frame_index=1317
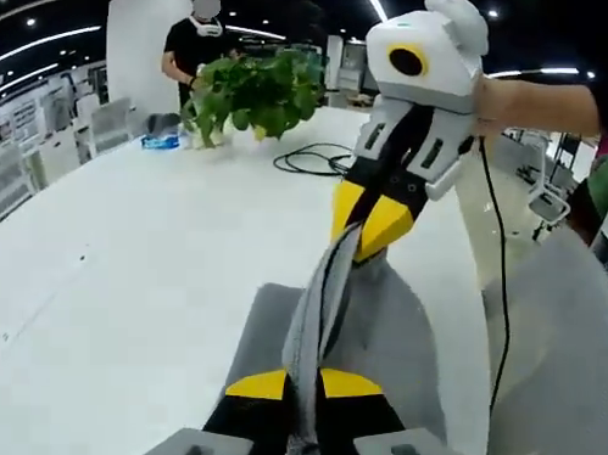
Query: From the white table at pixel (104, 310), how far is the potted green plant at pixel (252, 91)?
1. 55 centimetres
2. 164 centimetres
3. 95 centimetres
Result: 1. 55 centimetres
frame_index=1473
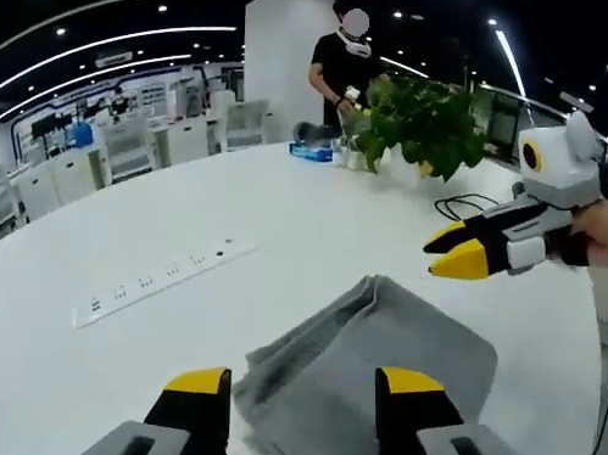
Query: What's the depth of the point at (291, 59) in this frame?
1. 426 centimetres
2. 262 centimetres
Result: 2. 262 centimetres
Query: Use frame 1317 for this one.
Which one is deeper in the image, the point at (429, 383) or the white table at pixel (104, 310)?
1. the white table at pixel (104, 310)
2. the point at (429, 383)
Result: 1. the white table at pixel (104, 310)
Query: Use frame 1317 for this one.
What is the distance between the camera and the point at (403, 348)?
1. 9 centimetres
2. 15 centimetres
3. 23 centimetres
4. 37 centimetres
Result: 3. 23 centimetres
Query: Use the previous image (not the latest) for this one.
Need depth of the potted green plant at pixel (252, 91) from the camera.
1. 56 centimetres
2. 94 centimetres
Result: 1. 56 centimetres
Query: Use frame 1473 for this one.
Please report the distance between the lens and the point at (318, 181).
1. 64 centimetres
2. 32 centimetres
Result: 1. 64 centimetres
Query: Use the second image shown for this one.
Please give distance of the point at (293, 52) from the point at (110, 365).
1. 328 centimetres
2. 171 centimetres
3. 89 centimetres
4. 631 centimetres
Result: 1. 328 centimetres
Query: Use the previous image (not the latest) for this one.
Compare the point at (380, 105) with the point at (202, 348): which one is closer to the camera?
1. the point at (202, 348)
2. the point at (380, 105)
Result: 2. the point at (380, 105)
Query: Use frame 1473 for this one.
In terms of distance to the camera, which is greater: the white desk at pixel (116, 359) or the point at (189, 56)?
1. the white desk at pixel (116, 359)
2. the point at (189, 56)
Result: 2. the point at (189, 56)
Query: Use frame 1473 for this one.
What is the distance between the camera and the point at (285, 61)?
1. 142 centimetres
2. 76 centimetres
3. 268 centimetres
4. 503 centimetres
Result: 3. 268 centimetres
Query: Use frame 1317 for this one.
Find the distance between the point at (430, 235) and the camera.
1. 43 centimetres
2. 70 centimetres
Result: 1. 43 centimetres
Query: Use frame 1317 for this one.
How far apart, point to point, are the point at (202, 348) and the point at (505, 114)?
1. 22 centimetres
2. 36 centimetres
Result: 2. 36 centimetres
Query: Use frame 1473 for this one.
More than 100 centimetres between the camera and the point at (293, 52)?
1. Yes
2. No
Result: 1. Yes
